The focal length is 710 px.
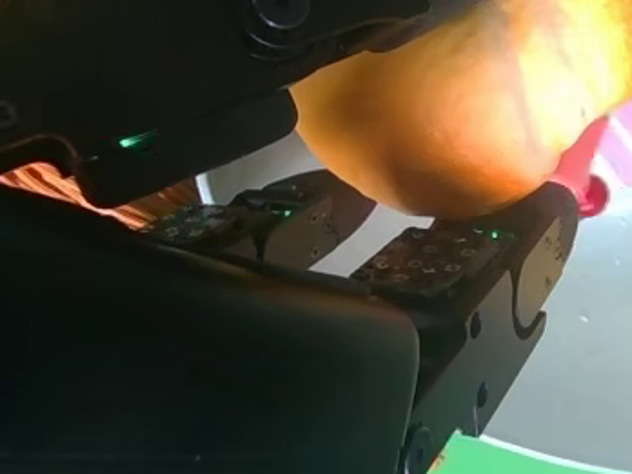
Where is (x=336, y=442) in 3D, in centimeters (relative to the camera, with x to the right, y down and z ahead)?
(0.2, 2.0, 7.2)

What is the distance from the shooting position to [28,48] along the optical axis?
7.0 centimetres

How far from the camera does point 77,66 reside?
0.072m

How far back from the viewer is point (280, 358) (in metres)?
0.067

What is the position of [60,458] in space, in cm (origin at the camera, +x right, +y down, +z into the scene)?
(-1.8, 1.6, 5.7)

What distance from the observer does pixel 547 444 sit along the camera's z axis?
23.8 centimetres

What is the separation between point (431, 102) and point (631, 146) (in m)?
0.118

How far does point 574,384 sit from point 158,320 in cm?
21.4

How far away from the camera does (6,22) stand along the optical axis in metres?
0.069

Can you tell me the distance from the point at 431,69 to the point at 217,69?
0.133 feet

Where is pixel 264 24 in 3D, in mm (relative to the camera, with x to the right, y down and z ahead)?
(-6, -24, 78)

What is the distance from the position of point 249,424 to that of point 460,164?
0.063m

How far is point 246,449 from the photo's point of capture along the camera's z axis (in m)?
0.066

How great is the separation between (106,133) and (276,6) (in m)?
0.023

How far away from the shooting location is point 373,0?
85mm

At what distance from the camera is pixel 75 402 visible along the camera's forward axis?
0.057 metres

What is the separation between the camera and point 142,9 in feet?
0.244
